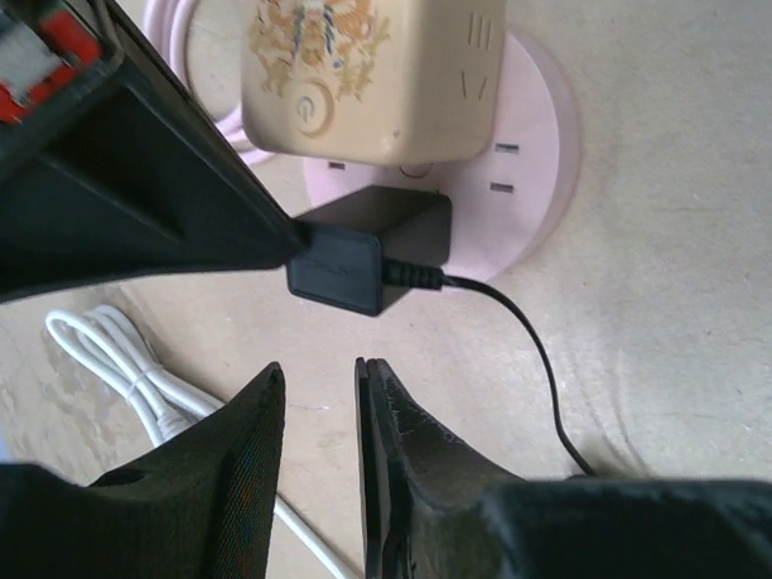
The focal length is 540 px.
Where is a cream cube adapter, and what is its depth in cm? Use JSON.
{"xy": [374, 56], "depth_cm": 12.7}
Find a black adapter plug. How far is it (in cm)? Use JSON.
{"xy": [381, 228], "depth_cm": 15.2}
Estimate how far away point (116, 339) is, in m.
0.350
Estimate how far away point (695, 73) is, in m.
0.165
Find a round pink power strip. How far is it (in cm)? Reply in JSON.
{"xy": [511, 187], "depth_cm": 17.7}
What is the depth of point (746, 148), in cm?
16.2
